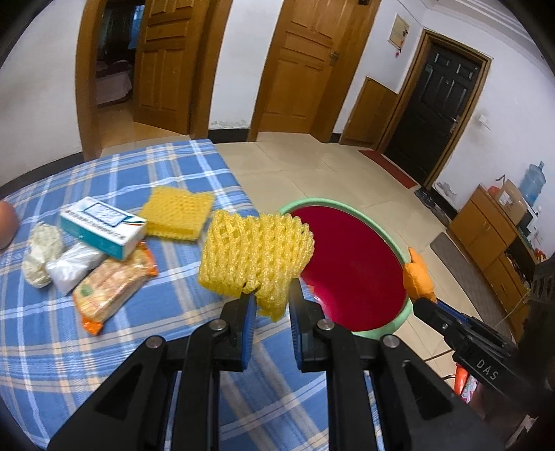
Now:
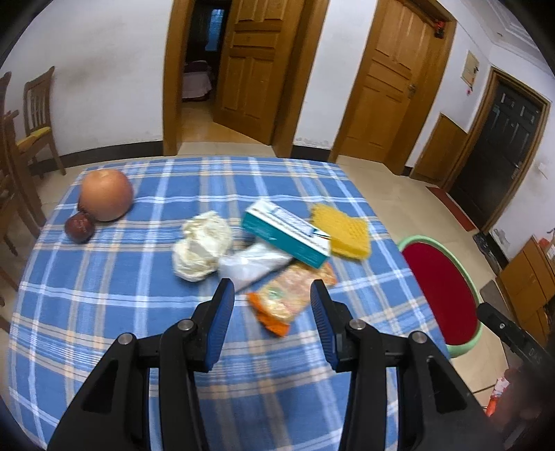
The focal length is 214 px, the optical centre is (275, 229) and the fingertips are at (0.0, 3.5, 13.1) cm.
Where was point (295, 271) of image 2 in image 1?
[106, 265]
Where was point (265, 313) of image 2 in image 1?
[80, 312]
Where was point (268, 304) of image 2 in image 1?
[79, 302]
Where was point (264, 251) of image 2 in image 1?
[80, 250]
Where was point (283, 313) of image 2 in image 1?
[90, 310]
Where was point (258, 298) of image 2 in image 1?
[76, 297]
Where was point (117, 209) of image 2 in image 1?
[6, 236]
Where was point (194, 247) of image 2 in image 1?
[28, 257]
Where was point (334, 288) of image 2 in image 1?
[157, 279]
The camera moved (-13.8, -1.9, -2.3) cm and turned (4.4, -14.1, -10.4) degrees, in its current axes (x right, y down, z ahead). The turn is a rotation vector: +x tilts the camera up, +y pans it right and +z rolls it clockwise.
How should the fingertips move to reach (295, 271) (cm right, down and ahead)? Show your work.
Match in image 1: (106, 265)
Lens distortion: too large to triangulate
Depth by eye ≈ 20.3 cm
Right of the camera = (x - centre x) · depth / focal length = (295 - 275) · 20.3 / 214 = 1.9 cm
Down from the camera = (y - centre y) · depth / focal length = (271 - 229) · 20.3 / 214 = 4.0 cm
Offset = (right, down, depth) - fingertips = (1.9, 4.0, 20.3) - (0.0, 3.5, 13.1) = (1.9, 0.5, 7.2) cm
Would the fingertips close on that exact spot? no
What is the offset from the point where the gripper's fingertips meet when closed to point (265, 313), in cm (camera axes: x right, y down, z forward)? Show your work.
Match in image 1: (80, 312)
Lens distortion: too large to triangulate
Depth by eye ≈ 17.3 cm
Right of the camera ≈ -0.8 cm
Down from the camera ≈ 7.2 cm
Offset = (right, down, depth) - fingertips = (-0.8, 7.2, 17.3) - (0.0, 3.5, 13.1) = (-0.8, 3.7, 4.2) cm
Would the fingertips close on that exact spot? no
